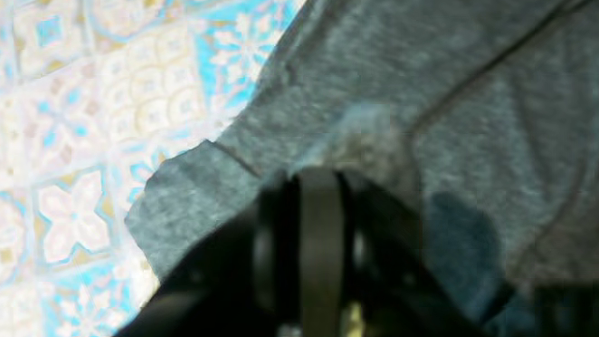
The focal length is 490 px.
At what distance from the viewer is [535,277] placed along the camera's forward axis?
10.90 inches

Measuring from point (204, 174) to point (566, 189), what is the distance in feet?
0.802

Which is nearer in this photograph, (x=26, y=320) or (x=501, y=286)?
(x=501, y=286)

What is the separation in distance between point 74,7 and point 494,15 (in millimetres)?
356

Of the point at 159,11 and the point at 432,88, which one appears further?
the point at 159,11

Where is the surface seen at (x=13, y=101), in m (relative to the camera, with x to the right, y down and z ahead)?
(-0.256, -0.058, 0.458)

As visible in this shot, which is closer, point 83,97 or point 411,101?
point 411,101

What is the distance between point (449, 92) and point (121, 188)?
256mm

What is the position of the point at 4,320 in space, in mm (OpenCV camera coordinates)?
(-241, 124, 393)

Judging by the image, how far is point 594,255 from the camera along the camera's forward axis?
0.888 ft

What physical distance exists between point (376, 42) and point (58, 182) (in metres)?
0.280

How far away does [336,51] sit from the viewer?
370 mm

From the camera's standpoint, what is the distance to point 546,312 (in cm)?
27.0

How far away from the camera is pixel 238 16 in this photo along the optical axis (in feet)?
1.328

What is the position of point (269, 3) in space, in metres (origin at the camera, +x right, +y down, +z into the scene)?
(-0.023, -0.125, 0.399)

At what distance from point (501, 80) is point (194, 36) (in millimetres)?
237

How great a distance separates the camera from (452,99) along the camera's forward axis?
1.077 ft

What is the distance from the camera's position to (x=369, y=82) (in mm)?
355

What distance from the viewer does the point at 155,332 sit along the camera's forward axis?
6.8 cm

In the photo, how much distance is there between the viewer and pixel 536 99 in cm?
30.8

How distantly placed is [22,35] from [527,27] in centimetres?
42.9
